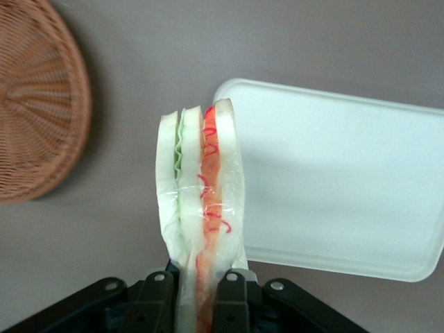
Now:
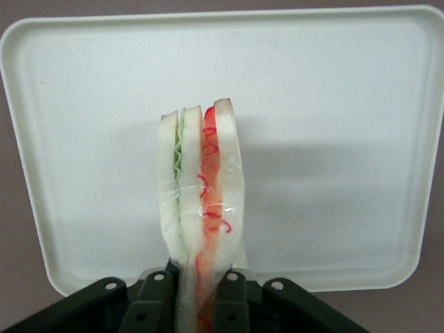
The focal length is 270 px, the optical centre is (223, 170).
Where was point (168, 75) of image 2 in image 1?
[311, 123]
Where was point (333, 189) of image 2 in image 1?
[392, 211]
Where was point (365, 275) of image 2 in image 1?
[398, 271]
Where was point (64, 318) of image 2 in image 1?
on the gripper
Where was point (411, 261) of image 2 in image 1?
[430, 268]
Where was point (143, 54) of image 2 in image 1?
[300, 108]
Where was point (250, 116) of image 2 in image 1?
[353, 158]
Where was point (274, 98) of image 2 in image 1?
[371, 149]
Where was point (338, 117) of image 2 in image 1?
[407, 168]
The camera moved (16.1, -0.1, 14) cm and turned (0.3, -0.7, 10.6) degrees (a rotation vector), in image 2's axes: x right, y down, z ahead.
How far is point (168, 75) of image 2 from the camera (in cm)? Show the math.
Same point in image 1: (311, 123)
Lens distortion: small
Without the rotation = (311, 123) rotated by (-0.3, 0.7, -10.6) degrees = (304, 109)
Shift in x = 304 − 168 = 136 px
Pixels from centre = 304 − 223 = 81 px
Depth = (focal length × move right − pixels from centre × move ahead) / shift = (270 × 16.1 − 81 × 14) / 136 = (4347 − 1134) / 136 = 3213 / 136 = 23.6 cm
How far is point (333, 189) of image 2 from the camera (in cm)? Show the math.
Same point in image 1: (392, 211)
Lens distortion: small
Without the rotation = (392, 211) rotated by (-0.3, 0.7, -10.6) degrees = (402, 180)
Shift in x = 402 − 333 = 69 px
Pixels from centre = 402 − 223 = 179 px
Depth = (focal length × move right − pixels from centre × move ahead) / shift = (270 × 16.1 − 179 × 14) / 69 = (4347 − 2506) / 69 = 1841 / 69 = 26.7 cm
